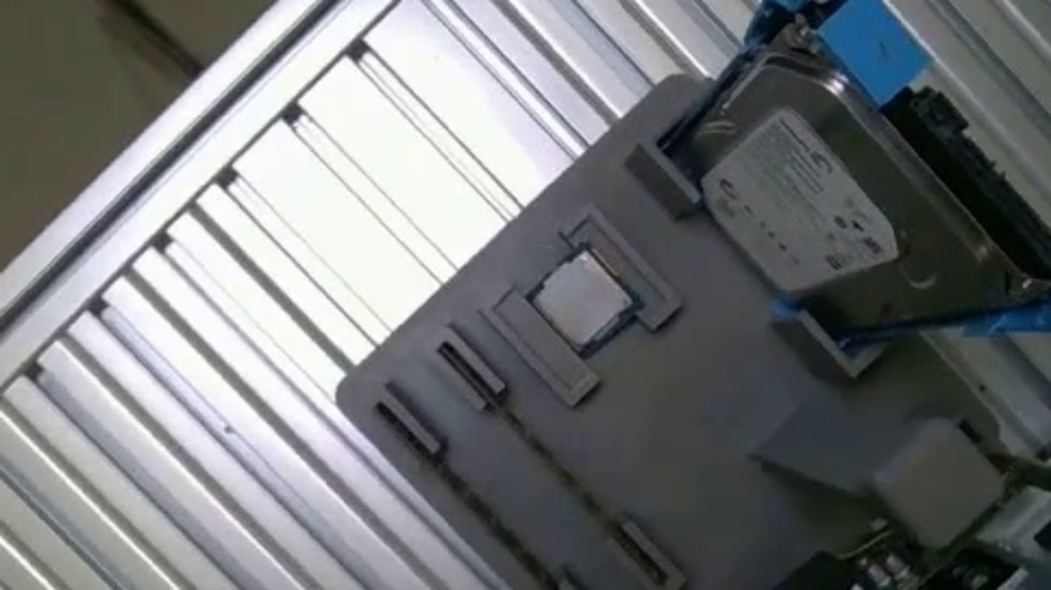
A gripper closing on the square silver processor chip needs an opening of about 3.5 centimeters.
